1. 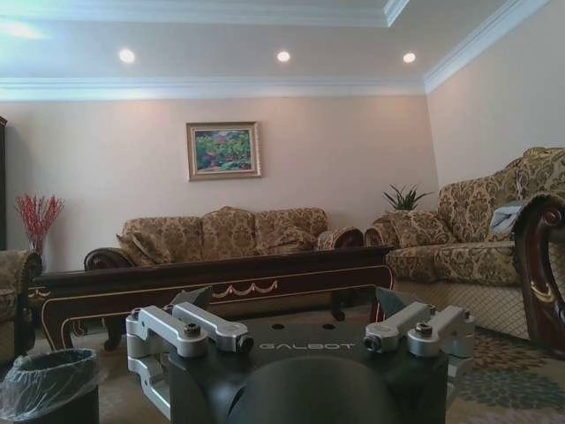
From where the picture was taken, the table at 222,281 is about 156 cm away.
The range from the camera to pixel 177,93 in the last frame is 366 cm.
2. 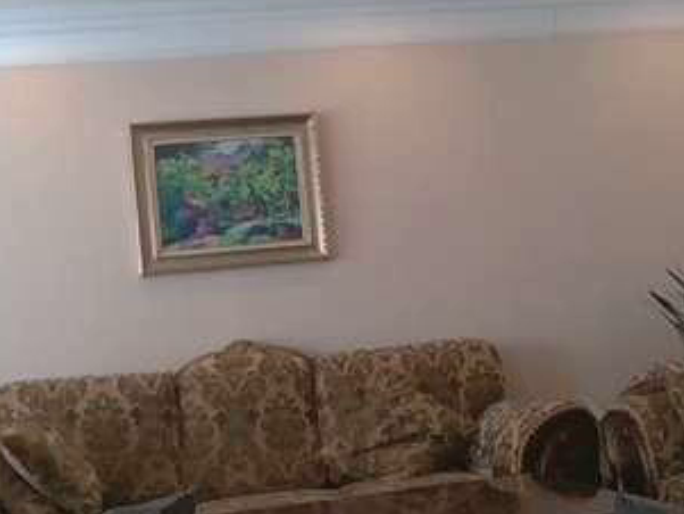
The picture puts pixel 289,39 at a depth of 380 cm.
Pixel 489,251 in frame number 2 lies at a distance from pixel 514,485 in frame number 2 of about 158 cm.
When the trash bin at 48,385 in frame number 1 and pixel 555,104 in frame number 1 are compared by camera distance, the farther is pixel 555,104 in frame number 1.
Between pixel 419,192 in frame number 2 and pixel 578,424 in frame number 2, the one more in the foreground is pixel 578,424 in frame number 2.
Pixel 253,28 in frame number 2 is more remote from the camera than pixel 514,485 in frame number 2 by 147 cm.
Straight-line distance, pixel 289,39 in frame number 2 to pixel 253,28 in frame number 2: 16 cm.
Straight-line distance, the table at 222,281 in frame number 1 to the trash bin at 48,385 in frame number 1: 76 cm.
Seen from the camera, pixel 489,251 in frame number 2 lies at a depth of 375 cm.
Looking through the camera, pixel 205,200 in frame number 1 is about 357 cm away.
